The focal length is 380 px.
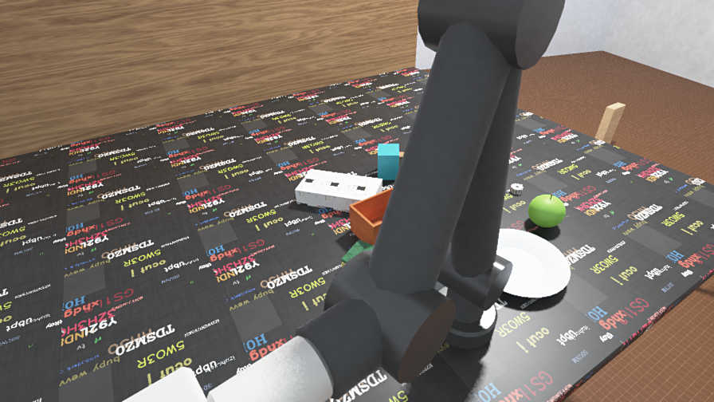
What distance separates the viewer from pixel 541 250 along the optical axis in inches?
26.12

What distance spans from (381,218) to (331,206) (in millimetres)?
108

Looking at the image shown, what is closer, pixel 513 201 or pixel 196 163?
pixel 513 201

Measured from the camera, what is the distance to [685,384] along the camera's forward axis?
123.2 centimetres

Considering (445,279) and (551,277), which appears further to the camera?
(551,277)

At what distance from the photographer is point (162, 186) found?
0.886 m

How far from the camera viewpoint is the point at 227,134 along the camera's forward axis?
43.40 inches

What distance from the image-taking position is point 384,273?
27.5cm

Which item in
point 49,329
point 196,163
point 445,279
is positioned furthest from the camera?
point 196,163

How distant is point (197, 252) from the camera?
0.700m

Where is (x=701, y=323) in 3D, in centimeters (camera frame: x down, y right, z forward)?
(45.7, 128.9, 141.6)

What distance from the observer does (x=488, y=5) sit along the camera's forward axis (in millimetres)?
241

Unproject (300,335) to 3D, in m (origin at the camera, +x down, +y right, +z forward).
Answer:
(0.095, -0.040, 0.268)

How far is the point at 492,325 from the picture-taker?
0.518 metres

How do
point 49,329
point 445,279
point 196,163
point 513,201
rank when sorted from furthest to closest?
point 196,163, point 513,201, point 49,329, point 445,279

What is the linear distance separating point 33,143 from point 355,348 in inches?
47.64

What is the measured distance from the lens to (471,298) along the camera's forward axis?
47.2cm

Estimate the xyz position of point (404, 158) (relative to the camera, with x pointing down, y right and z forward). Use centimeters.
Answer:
(-3.2, 3.5, 28.2)

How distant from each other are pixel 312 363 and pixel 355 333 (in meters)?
0.034

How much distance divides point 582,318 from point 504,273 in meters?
0.199

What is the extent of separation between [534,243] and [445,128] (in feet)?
1.657

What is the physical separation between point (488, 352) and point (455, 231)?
8.30 inches
